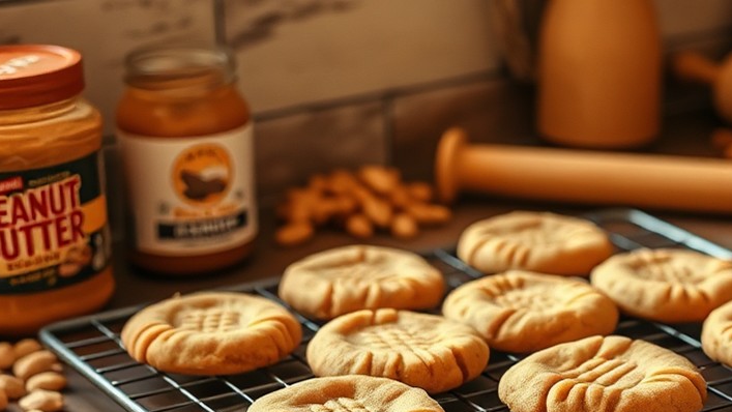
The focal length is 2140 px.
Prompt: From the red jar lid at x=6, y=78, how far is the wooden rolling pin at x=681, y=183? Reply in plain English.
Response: Straight-line distance, the red jar lid at x=6, y=78 to the wooden rolling pin at x=681, y=183: 37.2 centimeters.

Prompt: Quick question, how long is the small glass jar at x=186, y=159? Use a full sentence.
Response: The object referred to as the small glass jar at x=186, y=159 is roughly 10.9 centimeters long.

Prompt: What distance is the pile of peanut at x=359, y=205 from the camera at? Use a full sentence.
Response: The camera sees the pile of peanut at x=359, y=205 at a depth of 114.3 centimeters.

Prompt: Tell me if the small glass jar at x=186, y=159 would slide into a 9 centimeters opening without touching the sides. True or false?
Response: True.

